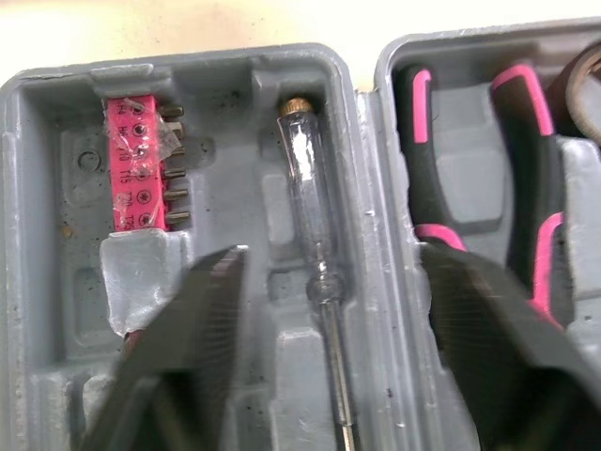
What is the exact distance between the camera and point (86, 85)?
0.12 meters

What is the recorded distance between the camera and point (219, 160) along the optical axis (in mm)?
133

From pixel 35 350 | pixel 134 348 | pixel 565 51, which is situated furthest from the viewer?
pixel 565 51

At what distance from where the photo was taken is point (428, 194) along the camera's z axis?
12.6 cm

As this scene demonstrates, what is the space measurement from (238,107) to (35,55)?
8.6 cm

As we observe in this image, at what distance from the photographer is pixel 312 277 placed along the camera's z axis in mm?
126

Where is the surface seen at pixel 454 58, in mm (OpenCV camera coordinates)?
(56, -61, 133)

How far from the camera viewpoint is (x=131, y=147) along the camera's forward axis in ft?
0.40

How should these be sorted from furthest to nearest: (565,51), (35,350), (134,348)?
1. (565,51)
2. (35,350)
3. (134,348)

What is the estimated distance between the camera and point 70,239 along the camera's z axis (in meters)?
0.13

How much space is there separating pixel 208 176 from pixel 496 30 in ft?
0.38

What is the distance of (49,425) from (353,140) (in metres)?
0.13

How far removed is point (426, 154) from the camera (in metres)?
0.13

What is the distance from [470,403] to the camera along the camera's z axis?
7.9 centimetres

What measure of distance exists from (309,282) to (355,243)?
2.1cm

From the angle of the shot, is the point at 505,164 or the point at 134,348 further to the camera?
the point at 505,164

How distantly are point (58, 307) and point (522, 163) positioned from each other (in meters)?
0.17

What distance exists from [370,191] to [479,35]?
6.9cm

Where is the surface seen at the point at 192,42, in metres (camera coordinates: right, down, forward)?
(-0.043, -0.073, 0.144)

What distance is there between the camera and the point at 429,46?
0.13m

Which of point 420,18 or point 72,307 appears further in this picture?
point 420,18

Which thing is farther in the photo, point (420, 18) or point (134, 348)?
point (420, 18)

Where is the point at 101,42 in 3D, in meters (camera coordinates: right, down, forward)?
(-0.080, -0.073, 0.145)
